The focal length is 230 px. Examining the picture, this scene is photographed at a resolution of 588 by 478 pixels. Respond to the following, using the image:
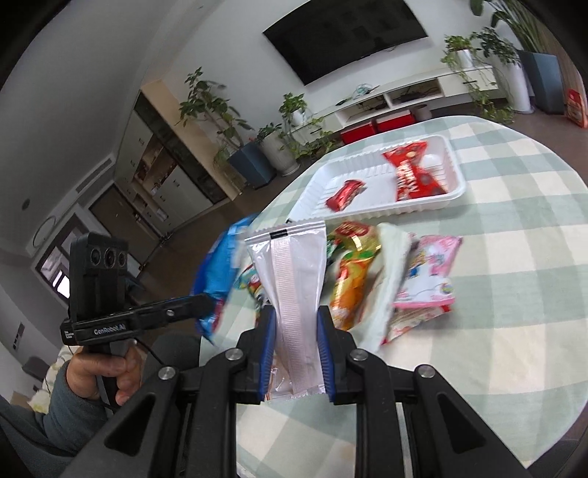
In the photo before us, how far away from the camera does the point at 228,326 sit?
31.4cm

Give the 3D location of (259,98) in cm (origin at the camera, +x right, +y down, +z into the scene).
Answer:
(-39.0, -171.4, 201.2)

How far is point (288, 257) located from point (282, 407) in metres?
0.152

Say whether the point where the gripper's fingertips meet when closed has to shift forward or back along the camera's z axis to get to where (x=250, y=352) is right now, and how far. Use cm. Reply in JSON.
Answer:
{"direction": "back", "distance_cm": 5.0}

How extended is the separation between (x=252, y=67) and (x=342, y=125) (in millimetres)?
1201

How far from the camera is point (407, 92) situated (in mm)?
1467

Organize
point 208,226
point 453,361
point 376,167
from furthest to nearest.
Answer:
point 208,226 > point 376,167 > point 453,361

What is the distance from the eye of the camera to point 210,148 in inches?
105.27

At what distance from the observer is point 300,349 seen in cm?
11.0

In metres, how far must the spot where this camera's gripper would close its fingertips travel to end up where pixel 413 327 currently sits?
0.104

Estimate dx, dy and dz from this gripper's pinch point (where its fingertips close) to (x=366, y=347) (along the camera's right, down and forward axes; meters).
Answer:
(0.049, 0.029, 0.014)

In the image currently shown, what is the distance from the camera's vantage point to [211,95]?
2.108 metres

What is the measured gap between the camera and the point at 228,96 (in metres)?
2.075

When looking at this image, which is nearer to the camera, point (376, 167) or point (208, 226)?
point (376, 167)

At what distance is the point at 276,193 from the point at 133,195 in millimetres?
4035

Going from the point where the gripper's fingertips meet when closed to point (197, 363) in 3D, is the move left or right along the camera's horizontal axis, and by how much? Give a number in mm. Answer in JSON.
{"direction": "left", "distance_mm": 151}

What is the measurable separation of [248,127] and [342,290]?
2454 mm

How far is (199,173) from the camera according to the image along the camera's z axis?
2.883 meters

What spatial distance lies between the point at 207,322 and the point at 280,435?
124 millimetres

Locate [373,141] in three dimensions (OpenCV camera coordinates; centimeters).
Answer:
(19.5, -28.3, 48.4)

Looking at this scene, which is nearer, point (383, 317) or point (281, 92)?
point (383, 317)

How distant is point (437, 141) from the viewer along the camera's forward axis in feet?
0.941

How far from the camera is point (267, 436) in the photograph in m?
0.159

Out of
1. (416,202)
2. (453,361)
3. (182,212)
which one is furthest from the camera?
(182,212)

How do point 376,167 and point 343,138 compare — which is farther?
point 343,138

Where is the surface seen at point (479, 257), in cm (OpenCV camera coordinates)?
(16.8, 0.2, 15.4)

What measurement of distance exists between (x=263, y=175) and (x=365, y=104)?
136.4 centimetres
